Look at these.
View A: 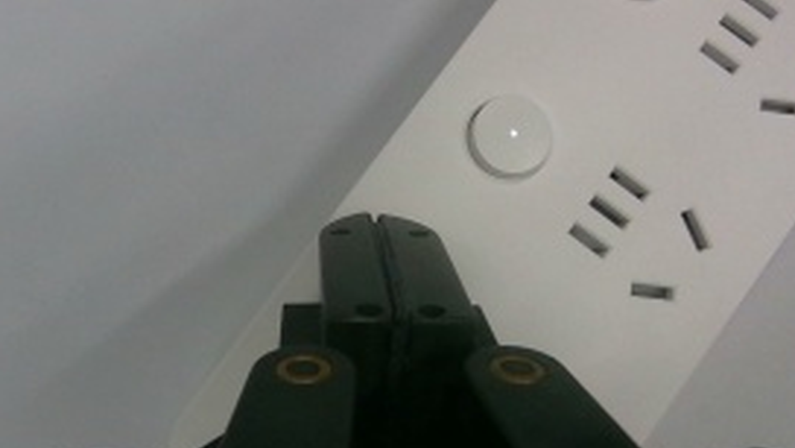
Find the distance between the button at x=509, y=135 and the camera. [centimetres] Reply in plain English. About 11.5 cm.
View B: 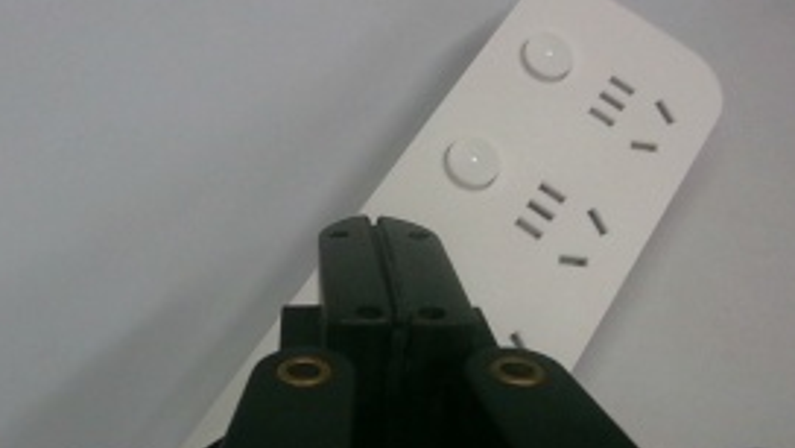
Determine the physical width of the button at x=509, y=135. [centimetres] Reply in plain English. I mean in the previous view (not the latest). 1.5 cm or so.
